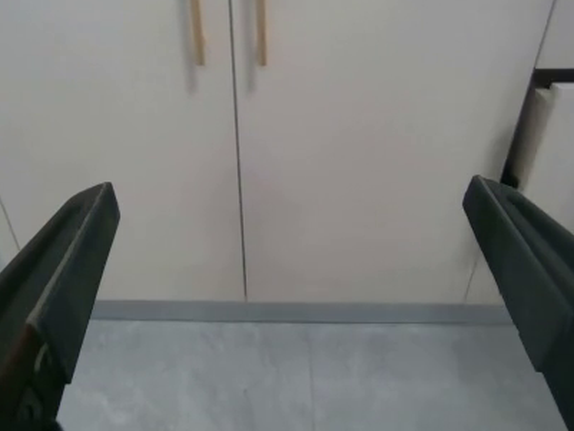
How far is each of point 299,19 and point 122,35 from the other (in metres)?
0.24

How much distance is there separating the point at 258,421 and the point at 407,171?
1.659 ft

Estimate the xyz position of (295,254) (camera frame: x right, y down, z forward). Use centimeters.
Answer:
(1.3, 6.8, 83.3)

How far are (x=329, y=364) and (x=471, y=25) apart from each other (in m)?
0.64

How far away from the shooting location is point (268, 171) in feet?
2.40

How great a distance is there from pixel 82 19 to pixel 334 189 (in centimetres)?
43.7

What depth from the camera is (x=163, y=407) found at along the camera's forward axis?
2.767ft

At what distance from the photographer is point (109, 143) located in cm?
69.9

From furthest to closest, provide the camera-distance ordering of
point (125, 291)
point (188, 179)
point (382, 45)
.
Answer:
point (125, 291) → point (188, 179) → point (382, 45)

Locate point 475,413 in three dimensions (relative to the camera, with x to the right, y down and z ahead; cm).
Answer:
(33.7, 35.4, 85.1)

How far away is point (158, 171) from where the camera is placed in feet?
2.39

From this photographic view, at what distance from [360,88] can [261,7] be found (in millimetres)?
177

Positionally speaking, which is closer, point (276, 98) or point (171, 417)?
point (276, 98)

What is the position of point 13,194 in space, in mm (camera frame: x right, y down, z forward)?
(-458, -36, 748)

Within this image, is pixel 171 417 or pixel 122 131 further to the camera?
pixel 171 417

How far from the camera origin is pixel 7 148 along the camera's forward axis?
0.70 metres

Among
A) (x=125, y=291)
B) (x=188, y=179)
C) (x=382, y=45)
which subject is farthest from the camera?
(x=125, y=291)

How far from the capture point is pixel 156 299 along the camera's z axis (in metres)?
0.90

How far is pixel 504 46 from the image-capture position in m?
0.63

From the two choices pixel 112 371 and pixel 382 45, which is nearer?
pixel 382 45

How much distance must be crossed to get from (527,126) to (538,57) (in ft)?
0.34

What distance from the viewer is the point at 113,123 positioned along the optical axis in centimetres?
68.1

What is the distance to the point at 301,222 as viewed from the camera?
2.600 ft
